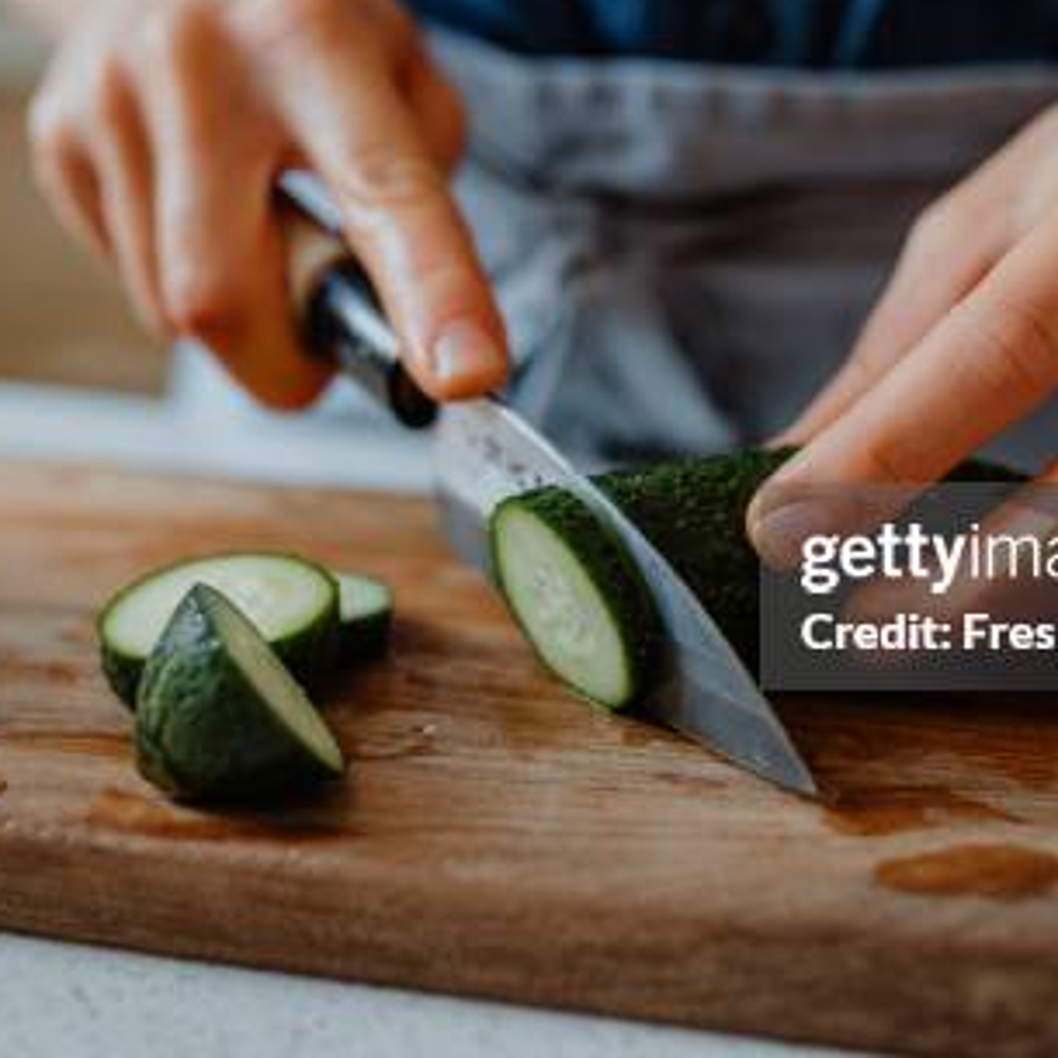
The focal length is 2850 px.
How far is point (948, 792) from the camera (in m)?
0.490
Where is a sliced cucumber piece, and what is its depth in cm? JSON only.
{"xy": [601, 574], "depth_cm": 49.6}
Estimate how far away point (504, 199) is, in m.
0.675
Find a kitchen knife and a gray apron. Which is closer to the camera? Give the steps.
Kitchen knife: at (515, 466), depth ≈ 54.8 cm
Gray apron: at (761, 254), depth ≈ 65.6 cm
Compare the depths: 54.8 < 65.6
Closer: kitchen knife
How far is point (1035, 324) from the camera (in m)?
0.498
